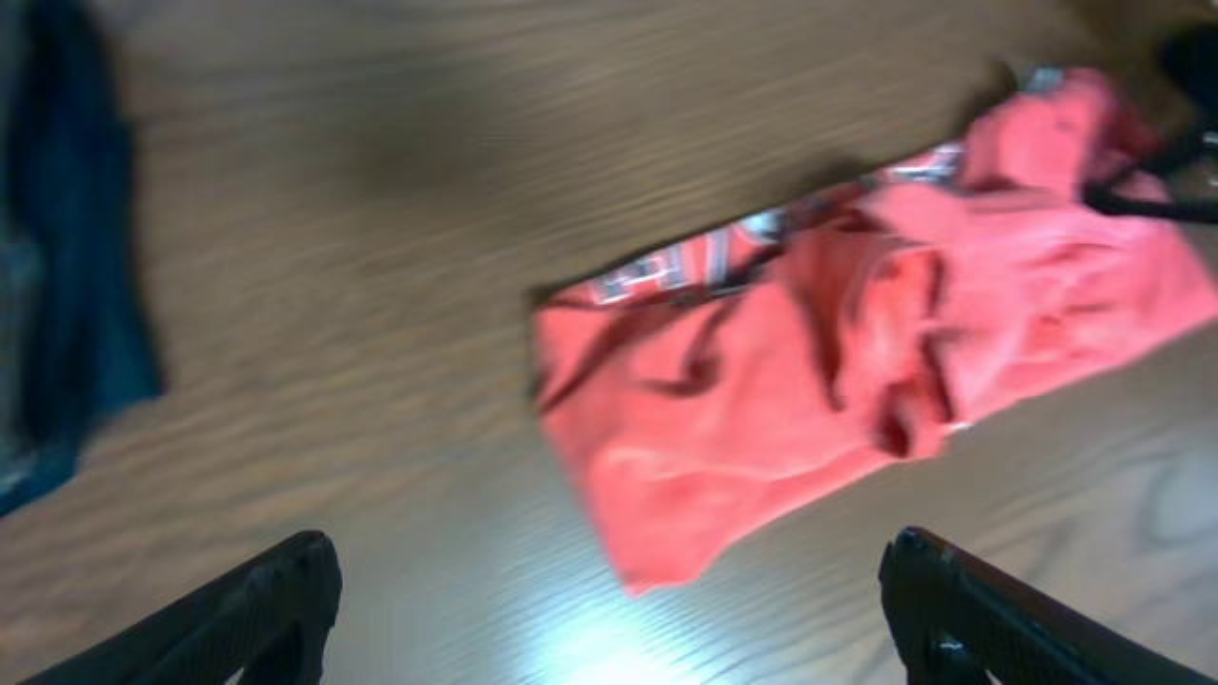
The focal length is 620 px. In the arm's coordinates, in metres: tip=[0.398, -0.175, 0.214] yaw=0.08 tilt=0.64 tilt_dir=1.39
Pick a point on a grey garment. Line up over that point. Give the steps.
Grey garment: pixel (19, 250)
Where the gripper would land: (525, 478)
Gap right in the picture ≈ -0.197 m
Gap up in the picture ≈ 0.087 m
Picture right, in the arm's axes = (cos(yaw), sin(yaw)) = (cos(0.08), sin(0.08)) = (0.997, 0.080)
Picture up, in the arm's axes = (-sin(yaw), cos(yaw)) = (-0.080, 0.997)
Move = gap right × picture right + gap up × picture up = -0.197 × (0.997, 0.080) + 0.087 × (-0.080, 0.997) = (-0.203, 0.071) m
Goal = tip + move = (0.398, -0.175) + (-0.203, 0.071) = (0.195, -0.104) m
Length of the move = √((-0.203)² + 0.071²) = 0.215 m
Lined up to begin with (within 0.02 m)? 0.215 ≥ 0.02, so no
